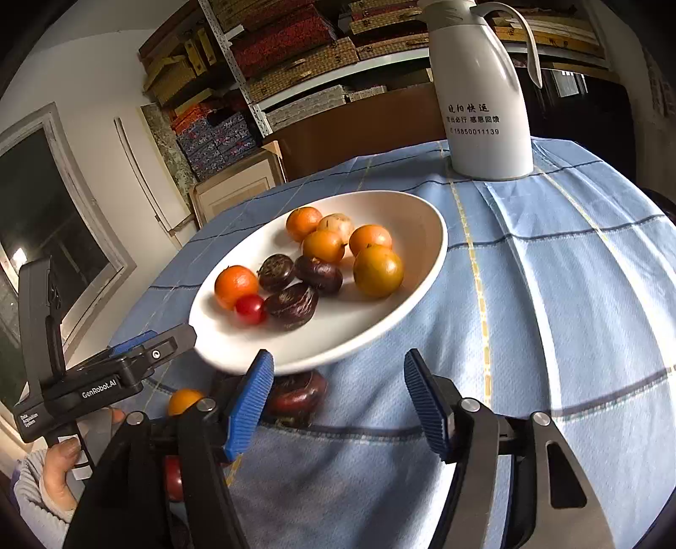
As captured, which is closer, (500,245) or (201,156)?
(500,245)

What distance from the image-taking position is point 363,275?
7.22 inches

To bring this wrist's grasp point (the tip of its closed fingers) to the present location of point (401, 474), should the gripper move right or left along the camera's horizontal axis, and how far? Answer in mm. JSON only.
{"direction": "right", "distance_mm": 31}

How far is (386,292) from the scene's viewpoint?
182 mm

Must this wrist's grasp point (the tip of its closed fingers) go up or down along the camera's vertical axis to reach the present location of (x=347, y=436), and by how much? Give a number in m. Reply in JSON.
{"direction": "down", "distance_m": 0.050}

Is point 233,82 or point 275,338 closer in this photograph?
point 275,338

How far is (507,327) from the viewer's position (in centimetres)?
14.6

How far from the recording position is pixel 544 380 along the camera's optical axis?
0.358ft

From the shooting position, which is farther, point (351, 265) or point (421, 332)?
point (351, 265)

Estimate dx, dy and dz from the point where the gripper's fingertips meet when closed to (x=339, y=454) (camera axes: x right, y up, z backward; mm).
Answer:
(-1, -59, 2)

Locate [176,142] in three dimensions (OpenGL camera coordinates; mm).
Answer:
(-1027, 917, -1207)

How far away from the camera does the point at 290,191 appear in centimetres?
55.5

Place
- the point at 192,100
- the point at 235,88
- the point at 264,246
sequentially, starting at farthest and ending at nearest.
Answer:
1. the point at 235,88
2. the point at 192,100
3. the point at 264,246

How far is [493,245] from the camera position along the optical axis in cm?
20.8

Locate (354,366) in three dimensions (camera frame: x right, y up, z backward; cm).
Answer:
(1.0, -5.3, -17.0)

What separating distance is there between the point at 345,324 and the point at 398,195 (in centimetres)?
16.1

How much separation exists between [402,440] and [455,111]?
0.379 metres

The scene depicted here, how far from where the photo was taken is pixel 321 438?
139mm

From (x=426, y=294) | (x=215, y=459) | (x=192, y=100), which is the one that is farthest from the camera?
(x=192, y=100)

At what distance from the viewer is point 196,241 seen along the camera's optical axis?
559 mm

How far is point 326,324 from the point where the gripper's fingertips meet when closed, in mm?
71

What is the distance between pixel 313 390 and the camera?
5.60 inches

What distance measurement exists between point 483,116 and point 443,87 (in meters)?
0.073

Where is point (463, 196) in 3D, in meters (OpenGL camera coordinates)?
(0.157, 0.116, -0.291)

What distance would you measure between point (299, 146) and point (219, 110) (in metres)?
0.683

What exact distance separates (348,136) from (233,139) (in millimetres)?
667

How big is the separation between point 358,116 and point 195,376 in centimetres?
114.0
